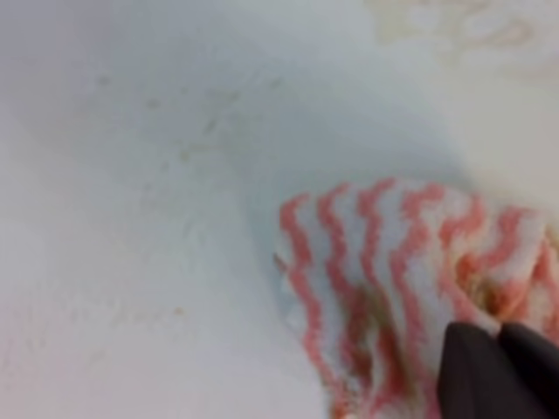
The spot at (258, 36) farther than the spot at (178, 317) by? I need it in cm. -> 3.9
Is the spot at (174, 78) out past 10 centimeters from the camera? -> Yes.
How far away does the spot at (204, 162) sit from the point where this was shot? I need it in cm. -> 18.6
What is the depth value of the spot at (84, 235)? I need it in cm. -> 17.8
